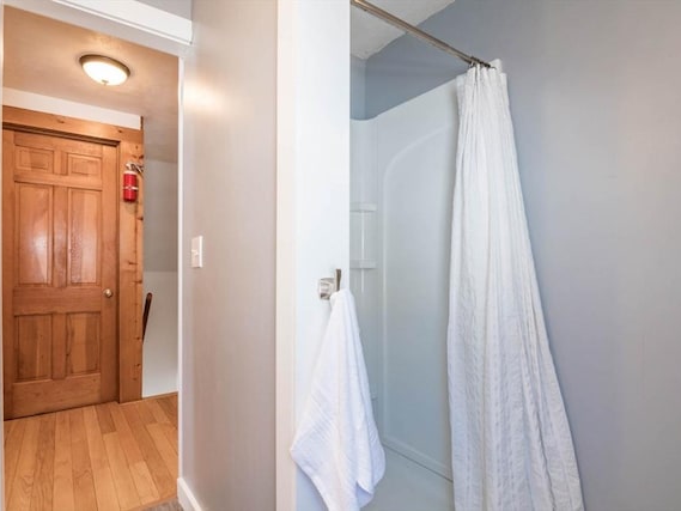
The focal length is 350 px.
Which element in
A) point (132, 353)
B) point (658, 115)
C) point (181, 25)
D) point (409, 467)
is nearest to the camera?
point (658, 115)

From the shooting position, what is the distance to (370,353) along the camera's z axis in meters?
2.13

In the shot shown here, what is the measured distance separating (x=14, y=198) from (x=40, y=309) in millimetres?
805

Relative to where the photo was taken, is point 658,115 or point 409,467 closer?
point 658,115

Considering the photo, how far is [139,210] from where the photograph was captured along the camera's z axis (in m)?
2.82

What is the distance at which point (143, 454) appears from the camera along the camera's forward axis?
2.04m

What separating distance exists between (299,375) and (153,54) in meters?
2.04

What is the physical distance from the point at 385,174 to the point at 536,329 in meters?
1.14

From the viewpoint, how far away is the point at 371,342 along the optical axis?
213cm

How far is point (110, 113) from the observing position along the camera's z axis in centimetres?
268

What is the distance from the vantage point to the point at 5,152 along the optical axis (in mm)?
2336

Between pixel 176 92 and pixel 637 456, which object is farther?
pixel 176 92

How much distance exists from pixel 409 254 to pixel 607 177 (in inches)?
35.9

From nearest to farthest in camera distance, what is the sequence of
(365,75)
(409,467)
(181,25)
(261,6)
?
(261,6), (181,25), (409,467), (365,75)

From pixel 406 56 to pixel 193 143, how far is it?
1.31 m

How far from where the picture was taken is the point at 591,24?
1.33 meters

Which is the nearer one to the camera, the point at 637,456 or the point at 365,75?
the point at 637,456

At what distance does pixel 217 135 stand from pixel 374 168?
42.5 inches

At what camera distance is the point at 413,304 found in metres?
1.93

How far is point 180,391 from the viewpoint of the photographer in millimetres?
1623

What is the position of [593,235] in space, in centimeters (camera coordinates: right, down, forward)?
(93, -8, 133)

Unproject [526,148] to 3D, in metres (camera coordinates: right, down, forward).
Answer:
(0.78, -0.45, 1.51)

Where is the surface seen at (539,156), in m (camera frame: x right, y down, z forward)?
(0.81, -0.41, 1.47)
